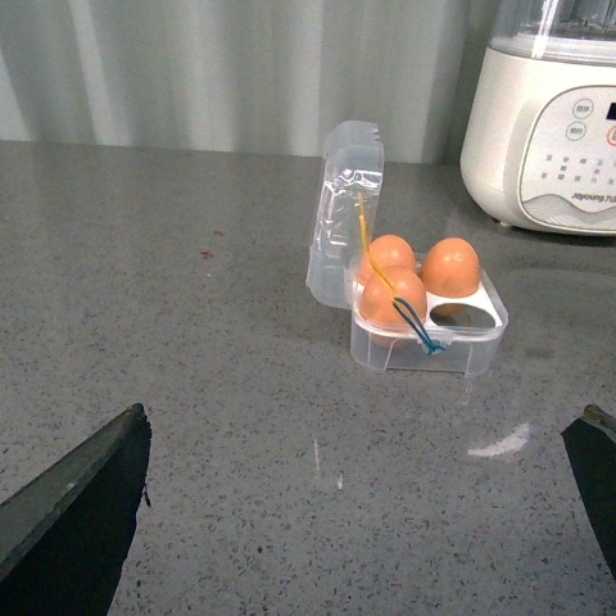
How wide should I open the fingers to get around the egg near (451, 270) in cm?

approx. 3.8 centimeters

Compute the depth of the egg near (451, 270) in camera coordinates. Use cm.

approx. 34.8 centimeters

